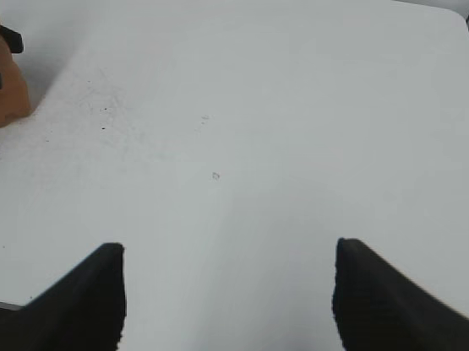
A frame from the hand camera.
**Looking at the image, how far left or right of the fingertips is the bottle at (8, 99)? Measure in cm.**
Left: 21.6 centimetres.

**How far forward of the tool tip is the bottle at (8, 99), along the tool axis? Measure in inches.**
12.6 inches.

